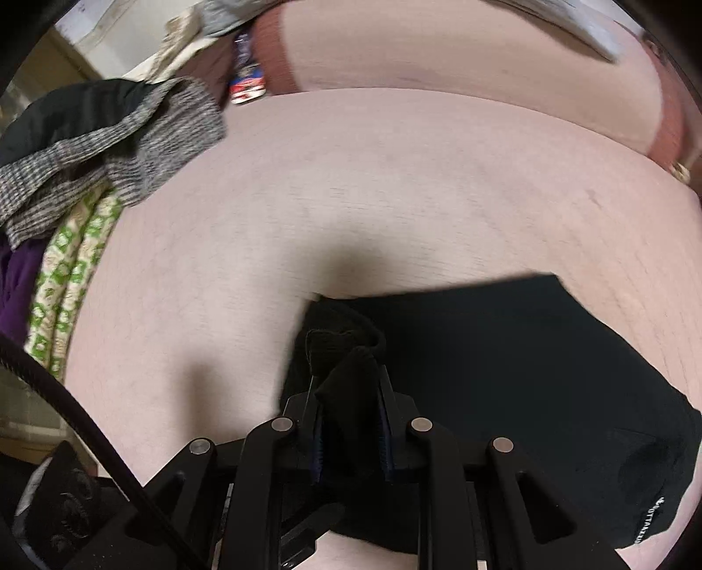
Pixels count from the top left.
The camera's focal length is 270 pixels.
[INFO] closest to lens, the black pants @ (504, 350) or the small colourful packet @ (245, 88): The black pants
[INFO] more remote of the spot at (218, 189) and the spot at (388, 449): The spot at (218, 189)
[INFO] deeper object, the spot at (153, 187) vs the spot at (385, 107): The spot at (153, 187)
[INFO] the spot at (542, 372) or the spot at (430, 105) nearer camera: The spot at (542, 372)
